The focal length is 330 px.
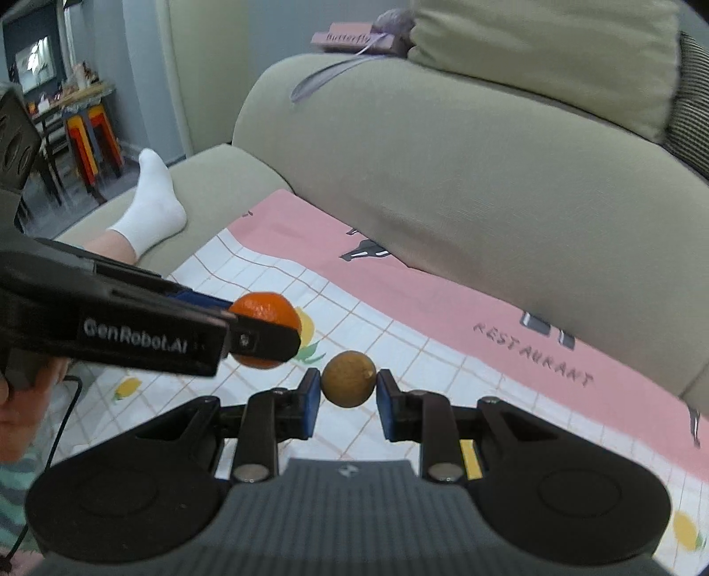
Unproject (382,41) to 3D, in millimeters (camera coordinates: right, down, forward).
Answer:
(56, -452, 458)

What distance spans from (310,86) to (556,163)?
422 mm

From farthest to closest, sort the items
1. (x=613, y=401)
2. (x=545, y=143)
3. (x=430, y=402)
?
(x=545, y=143), (x=613, y=401), (x=430, y=402)

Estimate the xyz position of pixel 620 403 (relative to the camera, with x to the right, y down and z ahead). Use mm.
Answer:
(336, 133, 295)

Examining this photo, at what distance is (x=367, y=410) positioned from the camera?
317mm

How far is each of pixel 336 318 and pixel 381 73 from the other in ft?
1.283

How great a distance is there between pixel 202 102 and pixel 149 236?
58.39 inches

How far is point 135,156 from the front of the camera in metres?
1.713

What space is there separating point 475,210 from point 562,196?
0.124 metres

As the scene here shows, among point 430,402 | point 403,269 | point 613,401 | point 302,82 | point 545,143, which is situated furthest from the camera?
point 302,82

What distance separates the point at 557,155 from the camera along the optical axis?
333 millimetres

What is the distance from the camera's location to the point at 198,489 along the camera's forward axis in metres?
0.048

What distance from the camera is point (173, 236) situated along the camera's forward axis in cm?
47.7

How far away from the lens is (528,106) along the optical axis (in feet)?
1.130

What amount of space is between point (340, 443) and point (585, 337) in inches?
13.82

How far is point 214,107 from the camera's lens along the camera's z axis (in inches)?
56.04

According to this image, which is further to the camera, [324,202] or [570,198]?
[324,202]

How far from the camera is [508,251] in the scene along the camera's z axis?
0.405 metres

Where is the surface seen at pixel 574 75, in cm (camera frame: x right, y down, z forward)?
(29.5, -29.3, 28.9)

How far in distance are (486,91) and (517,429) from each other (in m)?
0.460

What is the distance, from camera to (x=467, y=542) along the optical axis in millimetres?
37

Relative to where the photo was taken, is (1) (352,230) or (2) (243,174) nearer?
(1) (352,230)

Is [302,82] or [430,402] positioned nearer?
[430,402]
